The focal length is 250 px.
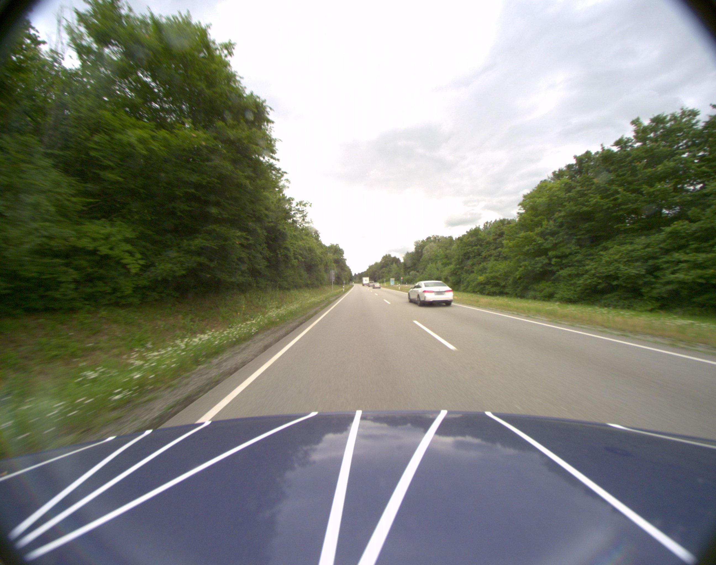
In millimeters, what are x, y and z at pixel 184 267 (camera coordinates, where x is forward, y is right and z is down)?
(8315, -5784, -582)

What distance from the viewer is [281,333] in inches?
353

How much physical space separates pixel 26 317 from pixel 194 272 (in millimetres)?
4230

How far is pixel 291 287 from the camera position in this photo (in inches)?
989

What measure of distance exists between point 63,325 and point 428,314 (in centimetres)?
1218

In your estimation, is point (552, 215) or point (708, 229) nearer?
point (708, 229)

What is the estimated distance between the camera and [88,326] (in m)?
6.45

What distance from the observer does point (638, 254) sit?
47.9 feet

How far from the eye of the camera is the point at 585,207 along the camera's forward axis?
19131 millimetres

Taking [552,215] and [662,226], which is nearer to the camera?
[662,226]

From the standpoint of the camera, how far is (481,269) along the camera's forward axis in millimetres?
35896

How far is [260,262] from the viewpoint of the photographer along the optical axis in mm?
17542

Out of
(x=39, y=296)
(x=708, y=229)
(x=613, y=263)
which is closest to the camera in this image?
(x=39, y=296)

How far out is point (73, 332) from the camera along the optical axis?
19.6ft

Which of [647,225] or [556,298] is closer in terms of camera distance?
[647,225]

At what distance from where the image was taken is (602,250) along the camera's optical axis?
58.7 feet

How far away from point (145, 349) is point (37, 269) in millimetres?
2804

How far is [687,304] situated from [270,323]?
2009 centimetres

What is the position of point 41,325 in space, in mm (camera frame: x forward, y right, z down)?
(5764, -7299, 913)

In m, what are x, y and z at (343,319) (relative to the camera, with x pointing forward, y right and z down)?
(11.29, -0.71, 1.54)

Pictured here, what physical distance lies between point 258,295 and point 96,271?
9.30 m

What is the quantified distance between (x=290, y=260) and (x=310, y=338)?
12610 millimetres

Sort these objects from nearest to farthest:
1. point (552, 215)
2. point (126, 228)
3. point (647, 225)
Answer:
point (126, 228) < point (647, 225) < point (552, 215)
